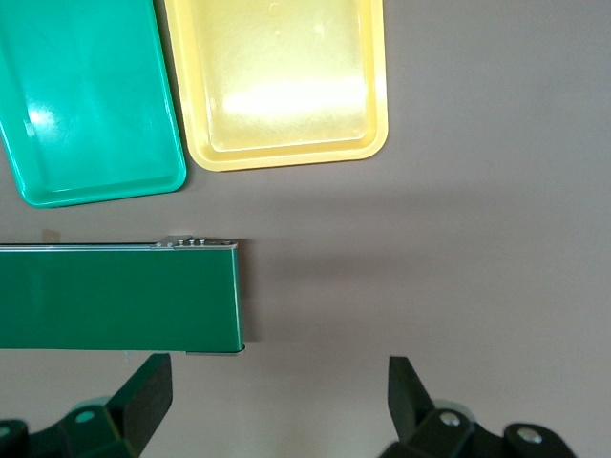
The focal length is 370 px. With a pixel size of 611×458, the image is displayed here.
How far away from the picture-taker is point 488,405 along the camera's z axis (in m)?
0.583

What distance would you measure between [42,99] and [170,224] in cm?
24.8

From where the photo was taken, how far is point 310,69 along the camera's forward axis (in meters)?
0.483

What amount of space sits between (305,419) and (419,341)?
0.233m

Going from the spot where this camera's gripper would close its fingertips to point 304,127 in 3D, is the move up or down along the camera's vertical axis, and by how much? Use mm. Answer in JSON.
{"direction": "up", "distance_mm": 200}

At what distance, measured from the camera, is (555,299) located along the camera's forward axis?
1.755ft

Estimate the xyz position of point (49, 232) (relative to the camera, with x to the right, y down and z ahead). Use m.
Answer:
(-0.400, 0.003, 0.566)

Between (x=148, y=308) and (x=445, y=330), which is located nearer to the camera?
(x=148, y=308)

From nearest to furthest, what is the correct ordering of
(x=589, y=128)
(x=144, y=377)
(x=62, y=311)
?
(x=144, y=377) < (x=589, y=128) < (x=62, y=311)

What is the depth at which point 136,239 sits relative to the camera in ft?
1.832

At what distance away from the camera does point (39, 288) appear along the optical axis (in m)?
0.508

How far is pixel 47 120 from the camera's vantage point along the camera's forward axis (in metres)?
0.524

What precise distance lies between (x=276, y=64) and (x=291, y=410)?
0.534 meters

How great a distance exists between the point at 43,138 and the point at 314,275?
1.450 feet

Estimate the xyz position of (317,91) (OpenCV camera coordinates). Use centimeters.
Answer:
(1.3, -18.5, 48.9)

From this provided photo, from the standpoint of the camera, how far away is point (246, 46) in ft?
1.581

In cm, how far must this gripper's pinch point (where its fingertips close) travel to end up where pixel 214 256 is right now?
34.1

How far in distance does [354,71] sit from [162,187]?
30.4cm

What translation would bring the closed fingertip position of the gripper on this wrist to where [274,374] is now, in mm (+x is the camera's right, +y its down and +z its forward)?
(-43, 173, 432)

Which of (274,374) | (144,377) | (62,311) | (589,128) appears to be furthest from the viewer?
(274,374)

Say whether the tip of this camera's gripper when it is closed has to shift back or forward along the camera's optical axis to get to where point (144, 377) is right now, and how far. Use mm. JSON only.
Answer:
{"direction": "back", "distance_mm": 36}

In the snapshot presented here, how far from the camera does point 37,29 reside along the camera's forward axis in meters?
0.495

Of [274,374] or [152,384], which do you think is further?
[274,374]

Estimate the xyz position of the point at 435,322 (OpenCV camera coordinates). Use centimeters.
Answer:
(19.3, 13.8, 55.6)

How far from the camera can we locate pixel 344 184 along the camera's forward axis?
0.517 meters

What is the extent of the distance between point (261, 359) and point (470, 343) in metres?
0.326

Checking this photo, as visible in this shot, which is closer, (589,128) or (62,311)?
(589,128)
